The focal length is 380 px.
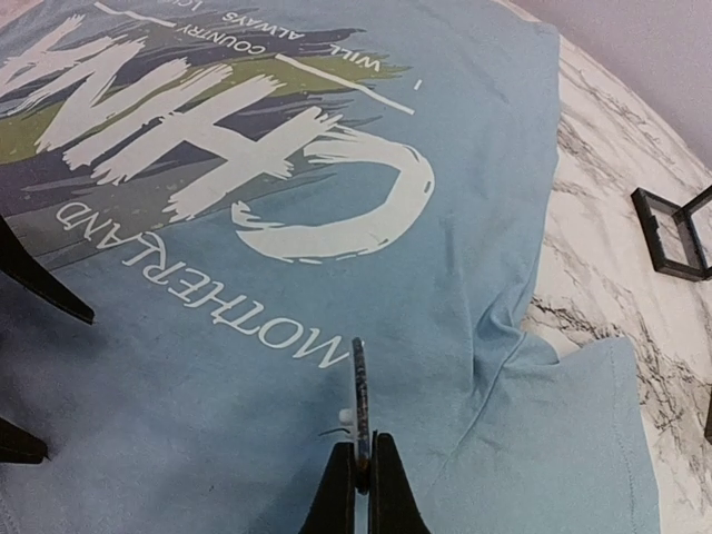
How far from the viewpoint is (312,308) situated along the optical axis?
155 mm

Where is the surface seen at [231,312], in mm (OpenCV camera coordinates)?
(-46, 19, 148)

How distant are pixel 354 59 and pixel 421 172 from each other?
0.10 meters

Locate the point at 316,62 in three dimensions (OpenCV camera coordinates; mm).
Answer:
(-20, -133, 229)

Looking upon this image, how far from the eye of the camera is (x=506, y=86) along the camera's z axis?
0.26 m

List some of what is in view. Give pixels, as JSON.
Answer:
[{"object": "brooch", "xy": [359, 395]}]

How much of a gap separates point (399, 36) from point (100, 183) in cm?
23.9

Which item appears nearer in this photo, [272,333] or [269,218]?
[272,333]

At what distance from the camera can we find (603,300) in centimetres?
19.2

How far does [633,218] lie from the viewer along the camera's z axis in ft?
0.76

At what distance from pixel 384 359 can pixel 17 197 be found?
0.659ft

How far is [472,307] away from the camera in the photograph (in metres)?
0.17

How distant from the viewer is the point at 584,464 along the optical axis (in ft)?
0.48

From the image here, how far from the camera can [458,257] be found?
7.04 inches

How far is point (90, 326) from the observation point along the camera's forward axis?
0.432ft

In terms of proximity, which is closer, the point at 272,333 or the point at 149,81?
the point at 272,333

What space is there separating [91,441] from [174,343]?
5.3 centimetres
